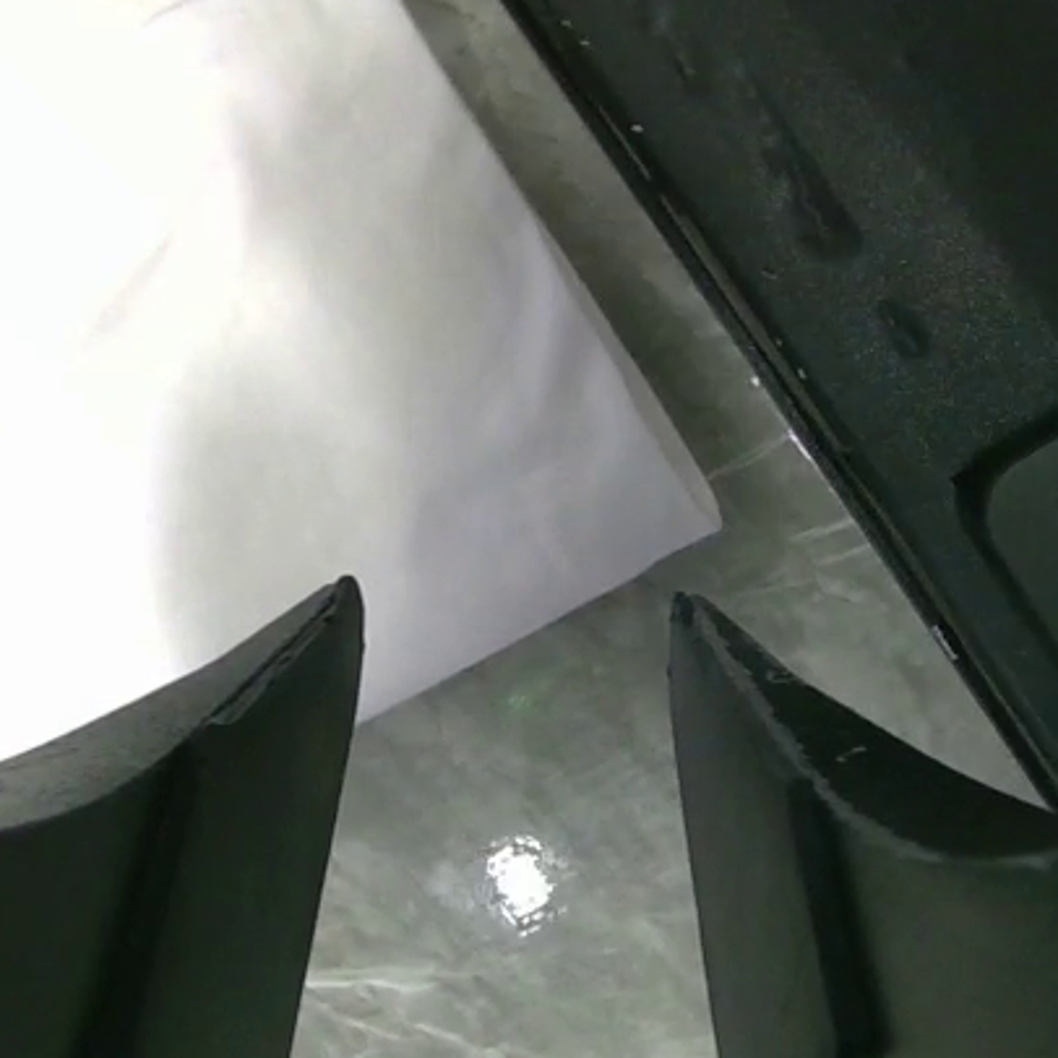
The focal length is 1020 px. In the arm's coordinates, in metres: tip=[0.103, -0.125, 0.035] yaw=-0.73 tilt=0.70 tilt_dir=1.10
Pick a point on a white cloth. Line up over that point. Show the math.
White cloth: at (149, 306)
Going straight down, the gripper lands at: (559, 557)
Offset right in the image ≈ -0.077 m
Offset up in the image ≈ 0.043 m
Image right, in the arm's axes = (cos(yaw), sin(yaw)) = (cos(-0.73), sin(-0.73)) = (0.745, -0.667)
Image up, in the arm's axes = (-sin(yaw), cos(yaw)) = (0.667, 0.745)
Move = offset right × image right + offset up × image up = -0.077 × (0.745, -0.667) + 0.043 × (0.667, 0.745) = (-0.029, 0.083) m
Goal = tip + move = (0.103, -0.125) + (-0.029, 0.083) = (0.074, -0.042) m
Distance to move = √((-0.029)² + 0.083²) = 0.088 m
Already lined up (within 0.02 m)? 0.088 ≥ 0.02, so no
